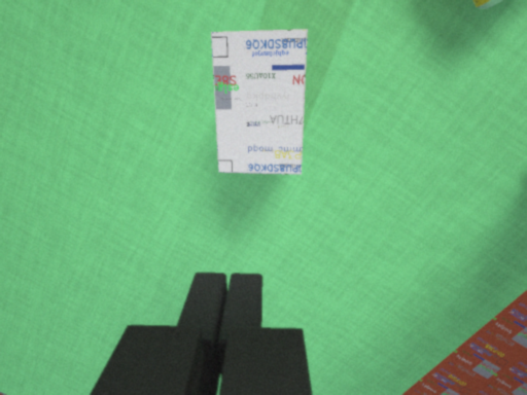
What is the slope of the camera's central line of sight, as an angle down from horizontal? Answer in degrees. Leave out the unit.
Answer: 70
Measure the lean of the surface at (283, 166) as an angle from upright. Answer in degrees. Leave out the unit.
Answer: 90
